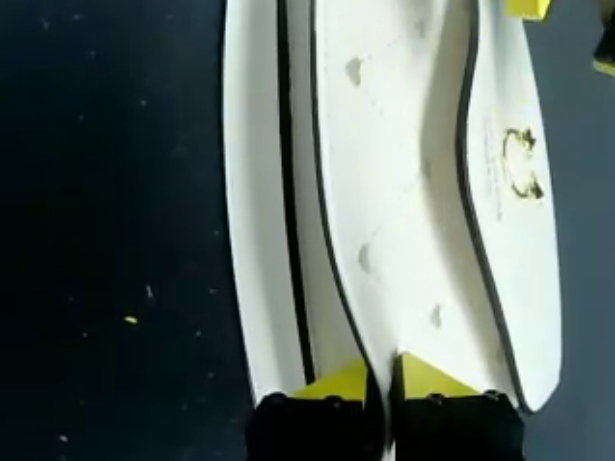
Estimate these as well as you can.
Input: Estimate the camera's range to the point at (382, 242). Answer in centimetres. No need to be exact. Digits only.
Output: 11
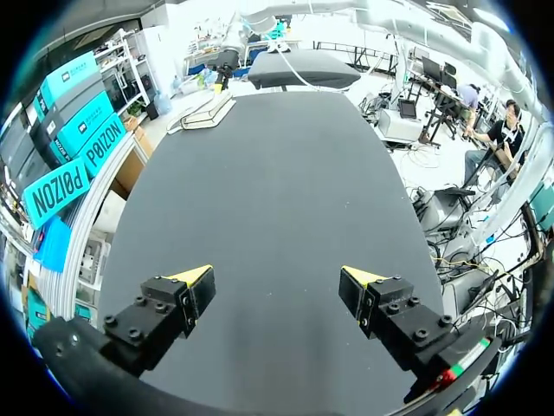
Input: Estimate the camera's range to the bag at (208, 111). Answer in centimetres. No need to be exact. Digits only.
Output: 49
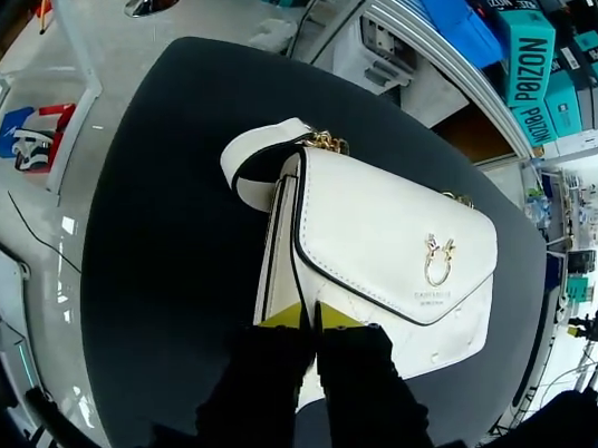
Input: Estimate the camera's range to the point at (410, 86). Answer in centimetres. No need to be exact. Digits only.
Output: 100
